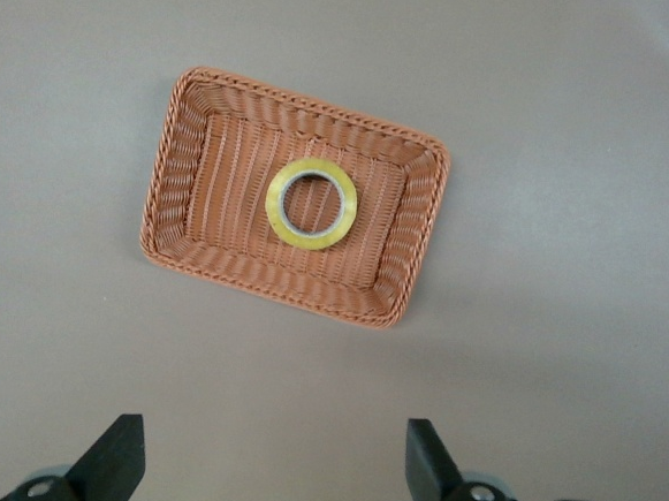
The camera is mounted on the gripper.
If a gripper carried one of them right in front of its camera, which would leave more of the scene visible, the brown basket at (235, 128) or the tape?
the tape
Along a one-metre shelf, which could you line up fewer of, end to end: the brown basket at (235, 128) or the tape?
the brown basket
